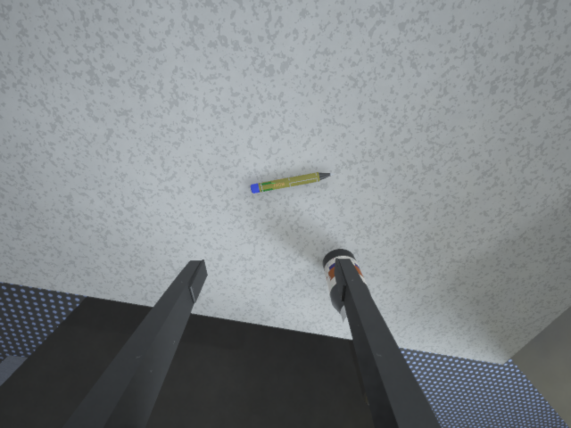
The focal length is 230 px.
Operator: So how much further back is the spot at [225, 334] than the spot at [235, 394], then? In millimeters, please. No need to be exact. Say it as you would aloud.
Robot: one hundred eleven millimetres
Operator: i need the depth for the spot at [237, 339]
In millimeters, please. No need to be exact. Say it as you would aloud.
Robot: six hundred seventeen millimetres
Operator: Estimate depth: the pen near [289, 182]. In millimeters, please. No need to be exact. Say it as you would aloud.
Robot: two hundred forty-six millimetres
